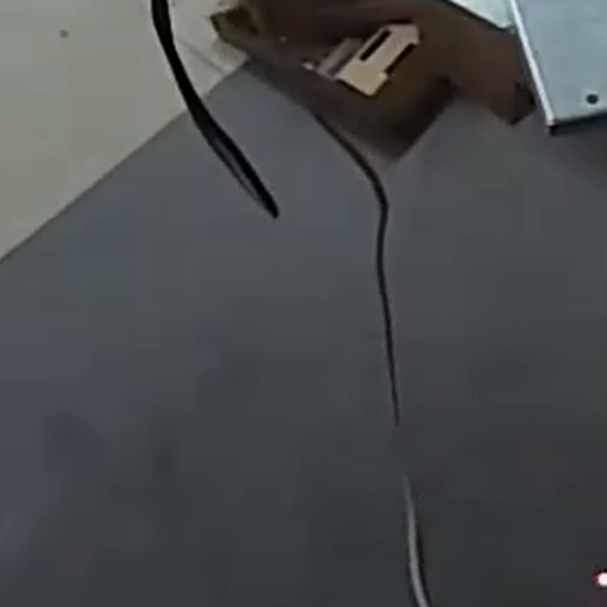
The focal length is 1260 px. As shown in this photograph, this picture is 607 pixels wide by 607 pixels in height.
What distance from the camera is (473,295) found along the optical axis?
1137 millimetres

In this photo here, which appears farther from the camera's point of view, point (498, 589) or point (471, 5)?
point (498, 589)

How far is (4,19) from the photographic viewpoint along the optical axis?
1919 millimetres

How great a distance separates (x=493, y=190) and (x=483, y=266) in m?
0.070

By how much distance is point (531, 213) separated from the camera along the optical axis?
1.133 meters

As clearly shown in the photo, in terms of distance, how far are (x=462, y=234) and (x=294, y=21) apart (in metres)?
0.512

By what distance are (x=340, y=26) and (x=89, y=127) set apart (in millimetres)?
590

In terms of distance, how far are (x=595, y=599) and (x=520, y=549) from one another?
0.264ft

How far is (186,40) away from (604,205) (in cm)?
62.0

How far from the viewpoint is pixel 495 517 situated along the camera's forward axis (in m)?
1.160

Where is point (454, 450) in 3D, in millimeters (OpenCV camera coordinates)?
(137, 133, 1154)

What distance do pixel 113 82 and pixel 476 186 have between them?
0.992 meters

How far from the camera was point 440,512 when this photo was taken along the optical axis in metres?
1.158

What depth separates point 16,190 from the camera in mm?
1954

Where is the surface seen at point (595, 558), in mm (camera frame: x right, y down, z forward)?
(268, 232, 1162)

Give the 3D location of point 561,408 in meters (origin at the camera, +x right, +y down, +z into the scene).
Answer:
(0.238, 0.096, 1.163)

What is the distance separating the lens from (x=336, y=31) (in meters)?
1.532

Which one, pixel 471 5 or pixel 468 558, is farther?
pixel 468 558

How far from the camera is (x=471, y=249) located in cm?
112.8

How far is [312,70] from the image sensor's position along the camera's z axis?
1.429 metres

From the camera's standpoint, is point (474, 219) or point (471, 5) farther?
point (474, 219)
